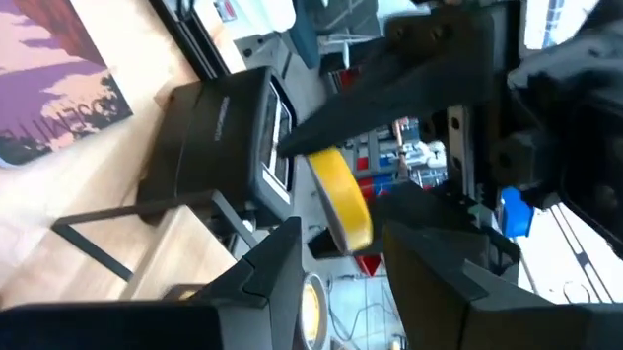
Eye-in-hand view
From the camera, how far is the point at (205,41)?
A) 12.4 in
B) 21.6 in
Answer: B
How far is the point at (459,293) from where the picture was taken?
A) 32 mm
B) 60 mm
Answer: B
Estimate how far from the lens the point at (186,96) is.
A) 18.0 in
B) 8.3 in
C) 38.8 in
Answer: A
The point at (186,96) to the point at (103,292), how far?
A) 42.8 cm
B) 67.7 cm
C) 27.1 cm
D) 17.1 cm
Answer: C
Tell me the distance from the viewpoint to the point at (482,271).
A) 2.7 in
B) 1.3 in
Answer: A
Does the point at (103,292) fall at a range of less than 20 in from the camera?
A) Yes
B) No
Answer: A
